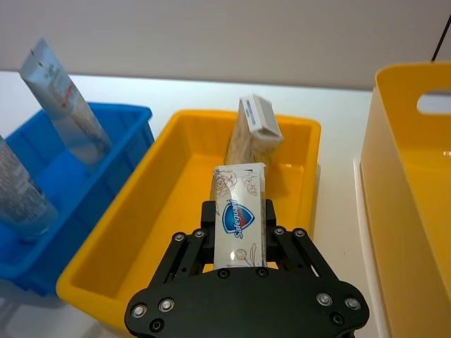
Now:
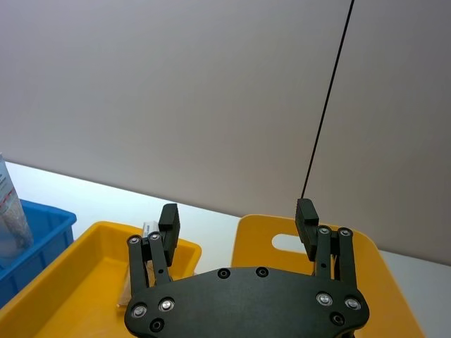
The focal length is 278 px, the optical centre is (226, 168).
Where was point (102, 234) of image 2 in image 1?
[186, 125]
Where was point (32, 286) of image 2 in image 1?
[126, 188]
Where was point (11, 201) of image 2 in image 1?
[75, 98]
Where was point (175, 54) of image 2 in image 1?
out of view
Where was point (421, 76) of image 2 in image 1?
out of view
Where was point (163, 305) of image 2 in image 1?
on the gripper
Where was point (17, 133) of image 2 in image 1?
[60, 35]
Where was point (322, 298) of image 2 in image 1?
on the gripper
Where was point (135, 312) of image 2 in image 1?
on the gripper
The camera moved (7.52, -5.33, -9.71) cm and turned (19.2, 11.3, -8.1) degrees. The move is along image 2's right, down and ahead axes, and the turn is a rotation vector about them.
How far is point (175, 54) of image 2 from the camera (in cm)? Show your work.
In image 1: out of view, so can't triangulate
Estimated depth ~ 48.6 cm
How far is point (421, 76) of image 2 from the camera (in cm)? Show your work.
In image 1: out of view, so can't triangulate
Estimated depth ~ 39.9 cm
